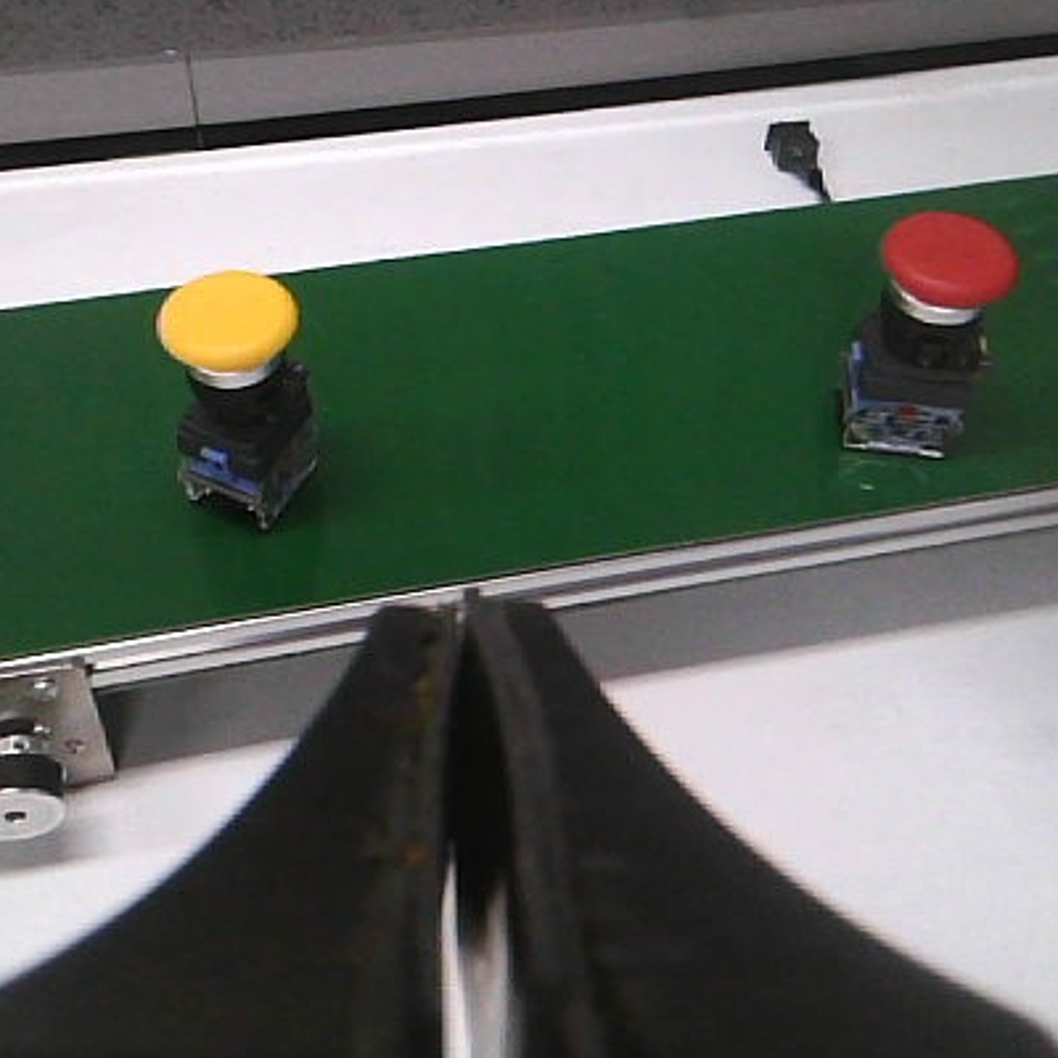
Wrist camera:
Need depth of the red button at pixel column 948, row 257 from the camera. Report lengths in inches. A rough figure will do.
15 in.
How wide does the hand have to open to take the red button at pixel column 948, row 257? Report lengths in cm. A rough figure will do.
4 cm.
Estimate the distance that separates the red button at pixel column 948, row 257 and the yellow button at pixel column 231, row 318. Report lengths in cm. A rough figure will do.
21 cm.
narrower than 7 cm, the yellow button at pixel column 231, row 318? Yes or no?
Yes.
